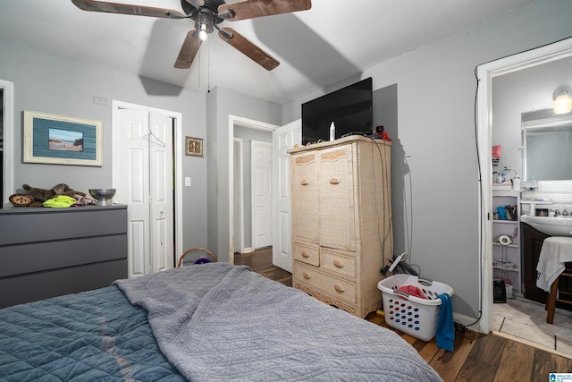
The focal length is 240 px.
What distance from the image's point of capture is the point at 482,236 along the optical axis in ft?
6.38

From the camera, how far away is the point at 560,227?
2.20 m

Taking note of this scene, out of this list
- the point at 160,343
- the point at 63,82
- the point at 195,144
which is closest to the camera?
the point at 160,343

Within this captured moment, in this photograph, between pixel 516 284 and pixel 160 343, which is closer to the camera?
pixel 160 343

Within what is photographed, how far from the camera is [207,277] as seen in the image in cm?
147

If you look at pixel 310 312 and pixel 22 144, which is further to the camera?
pixel 22 144

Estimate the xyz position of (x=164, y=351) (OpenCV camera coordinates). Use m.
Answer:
(-0.38, 0.50, 0.76)

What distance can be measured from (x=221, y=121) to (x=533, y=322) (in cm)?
379

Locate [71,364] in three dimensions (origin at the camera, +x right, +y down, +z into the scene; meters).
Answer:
(-0.64, 0.52, 0.72)

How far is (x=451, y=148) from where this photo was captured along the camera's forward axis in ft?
6.93

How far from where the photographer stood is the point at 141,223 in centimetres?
282

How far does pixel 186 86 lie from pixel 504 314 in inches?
168

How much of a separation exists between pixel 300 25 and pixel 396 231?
209cm

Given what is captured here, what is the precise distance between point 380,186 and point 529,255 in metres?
1.72

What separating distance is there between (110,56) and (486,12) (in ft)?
11.0

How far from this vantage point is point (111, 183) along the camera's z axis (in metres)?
2.66

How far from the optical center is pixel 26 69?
7.34 ft

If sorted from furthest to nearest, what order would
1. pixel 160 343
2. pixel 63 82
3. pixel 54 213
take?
pixel 63 82 > pixel 54 213 > pixel 160 343

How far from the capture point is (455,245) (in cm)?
209

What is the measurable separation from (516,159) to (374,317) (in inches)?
99.8

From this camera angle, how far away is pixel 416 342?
6.13 feet

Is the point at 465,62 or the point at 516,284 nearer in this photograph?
the point at 465,62

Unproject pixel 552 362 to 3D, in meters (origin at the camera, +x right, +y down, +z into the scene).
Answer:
(1.75, 1.13, 1.59)
